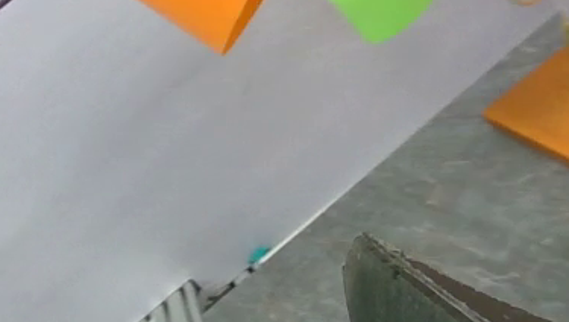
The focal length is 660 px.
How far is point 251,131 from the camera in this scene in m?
0.81

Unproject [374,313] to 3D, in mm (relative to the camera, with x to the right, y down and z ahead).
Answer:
(17, 30, 133)

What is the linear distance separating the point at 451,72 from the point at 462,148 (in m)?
0.16

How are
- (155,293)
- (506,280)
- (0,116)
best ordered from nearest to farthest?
(506,280)
(0,116)
(155,293)

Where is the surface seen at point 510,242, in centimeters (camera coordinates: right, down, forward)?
(17.7, 6.6, 56.7)

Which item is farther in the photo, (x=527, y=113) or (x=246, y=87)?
(x=246, y=87)

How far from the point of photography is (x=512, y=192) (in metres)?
0.61

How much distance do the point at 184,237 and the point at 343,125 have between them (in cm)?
24.4

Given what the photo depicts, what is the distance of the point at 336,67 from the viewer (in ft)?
2.67

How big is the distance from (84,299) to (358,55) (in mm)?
460

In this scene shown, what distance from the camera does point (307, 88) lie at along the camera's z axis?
0.81 metres

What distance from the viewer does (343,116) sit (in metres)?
0.84

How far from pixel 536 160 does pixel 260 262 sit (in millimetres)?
336

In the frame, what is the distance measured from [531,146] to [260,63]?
310 mm

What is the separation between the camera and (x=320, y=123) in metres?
0.83

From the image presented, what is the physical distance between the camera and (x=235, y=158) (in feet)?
2.67

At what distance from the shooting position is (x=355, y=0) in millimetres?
584

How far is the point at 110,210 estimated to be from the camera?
0.79m

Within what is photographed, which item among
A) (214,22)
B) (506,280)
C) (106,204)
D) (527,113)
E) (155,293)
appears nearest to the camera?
(214,22)

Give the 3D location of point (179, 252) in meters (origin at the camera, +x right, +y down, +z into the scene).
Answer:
(-0.136, 0.118, 0.834)

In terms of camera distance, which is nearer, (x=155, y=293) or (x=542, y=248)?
(x=542, y=248)

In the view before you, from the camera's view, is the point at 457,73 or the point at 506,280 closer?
the point at 506,280

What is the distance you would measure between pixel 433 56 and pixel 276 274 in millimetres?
331
